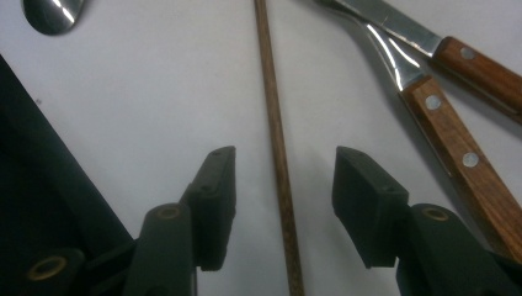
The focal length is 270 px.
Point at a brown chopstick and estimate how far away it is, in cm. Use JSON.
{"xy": [277, 148], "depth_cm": 12.3}
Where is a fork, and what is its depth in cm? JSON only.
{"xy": [445, 123], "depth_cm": 10.6}
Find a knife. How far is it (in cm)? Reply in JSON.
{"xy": [432, 42], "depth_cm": 11.2}
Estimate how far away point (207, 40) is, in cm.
13.1
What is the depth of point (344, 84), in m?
0.124
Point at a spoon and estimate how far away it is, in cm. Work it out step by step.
Pixel: (53, 14)
Endpoints: (26, 17), (78, 17)
Size in pixels = 78 − 26 = 52 px
True size ≈ 2.8 cm
Distance from the camera = focal length × true size ÷ size in pixels = 270 × 2.8 ÷ 52 = 14.5 cm
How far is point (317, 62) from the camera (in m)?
0.125
